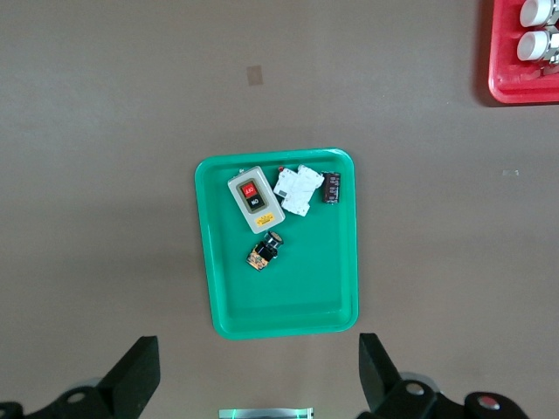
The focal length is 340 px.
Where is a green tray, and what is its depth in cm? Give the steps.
Location: (306, 292)
Edge pixels: (272, 152), (286, 334)
Apparent span = sqrt((286 - 272)**2 + (334 - 152)**2) = 183 px
True span ~ 33.4 cm
Depth = focal length * true span / apparent span = 340 * 33.4 / 183 = 62.1 cm
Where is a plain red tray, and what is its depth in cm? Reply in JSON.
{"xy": [517, 82], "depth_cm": 56.4}
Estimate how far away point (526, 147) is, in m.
0.589
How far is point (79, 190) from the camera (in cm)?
58.4
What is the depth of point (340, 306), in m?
0.639
